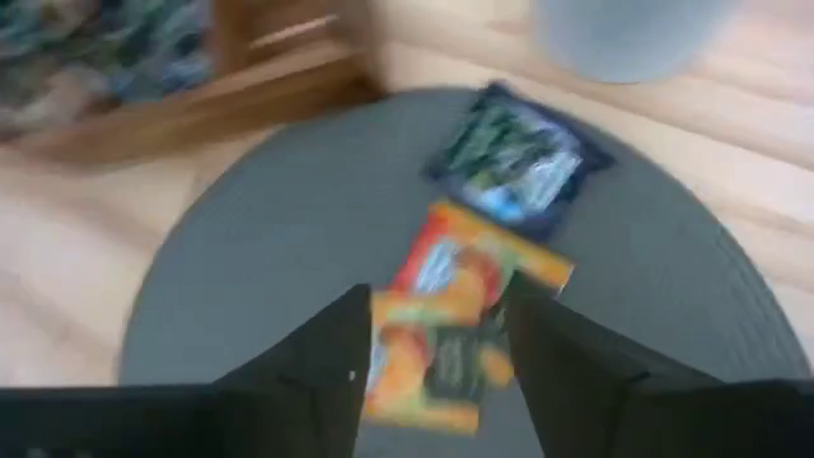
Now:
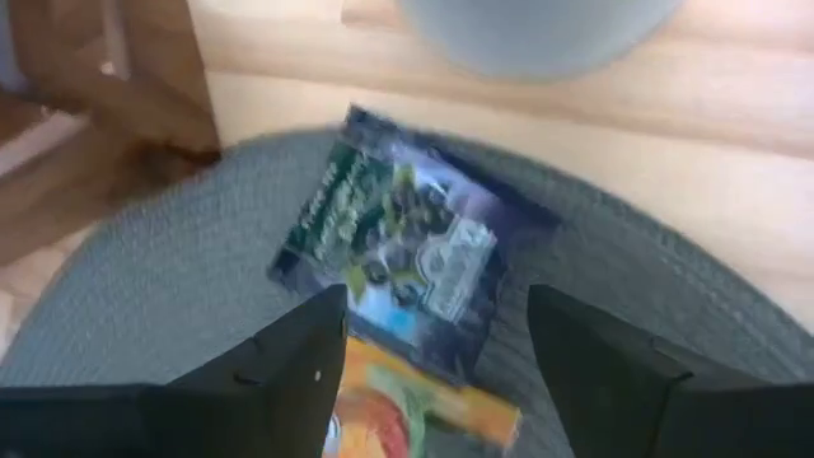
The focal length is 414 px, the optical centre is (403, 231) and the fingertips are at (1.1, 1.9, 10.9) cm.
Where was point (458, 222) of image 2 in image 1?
[558, 153]
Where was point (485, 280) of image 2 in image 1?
[566, 189]
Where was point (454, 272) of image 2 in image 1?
[549, 181]
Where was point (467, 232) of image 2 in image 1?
[562, 159]
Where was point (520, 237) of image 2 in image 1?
[592, 167]
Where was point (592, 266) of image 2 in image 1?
[629, 191]
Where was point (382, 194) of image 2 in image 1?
[510, 133]
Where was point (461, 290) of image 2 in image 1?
[551, 192]
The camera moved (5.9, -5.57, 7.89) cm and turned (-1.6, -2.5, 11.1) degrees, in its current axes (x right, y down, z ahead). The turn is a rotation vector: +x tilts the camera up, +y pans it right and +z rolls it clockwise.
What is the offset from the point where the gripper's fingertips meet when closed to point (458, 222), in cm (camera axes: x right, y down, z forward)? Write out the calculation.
In image 1: (558, 153)
Lens distortion: small
Corrected for the turn = (558, 153) rotated by (1.6, 2.5, -11.1) degrees = (560, 109)
Shift in y = 109 - 222 = -113 px
Pixels from centre = 109 - 231 = -122 px
Depth = (focal length × move down - pixels from centre × move ahead) / shift = (414 × (-5.57) - (-122) × 7.89) / (-113) = (-2305.98 - (-962.58)) / (-113) = -1343.4 / (-113) = 11.9 cm
Right of the camera = (x - centre x) × depth / focal length = (458 - 403) × 11.9 / 414 = 1.6 cm
Down from the camera = (y - centre y) × depth / focal length = (222 - 231) × 11.9 / 414 = -0.3 cm
From the fingertips = (right, down, depth) - fingertips = (1.6, -0.3, 11.9) - (1.1, 1.9, 10.9) = (0.5, -2.2, 1.0) cm
Is that point where the fingertips would close? no
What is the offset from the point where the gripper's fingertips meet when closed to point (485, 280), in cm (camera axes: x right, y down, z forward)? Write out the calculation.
In image 1: (566, 189)
Lens distortion: small
Corrected for the turn = (566, 189) rotated by (1.6, 2.5, -11.1) degrees = (575, 143)
Shift in y = 143 - 280 = -137 px
Pixels from centre = 143 - 231 = -88 px
Depth = (focal length × move down - pixels from centre × move ahead) / shift = (414 × (-5.57) - (-88) × 7.89) / (-137) = (-2305.98 - (-694.32)) / (-137) = -1611.66 / (-137) = 11.8 cm
Right of the camera = (x - centre x) × depth / focal length = (485 - 403) × 11.8 / 414 = 2.3 cm
Down from the camera = (y - centre y) × depth / focal length = (280 - 231) × 11.8 / 414 = 1.4 cm
From the fingertips = (right, down, depth) - fingertips = (2.3, 1.4, 11.8) - (1.1, 1.9, 10.9) = (1.2, -0.5, 0.9) cm
Is that point where the fingertips would close? maybe
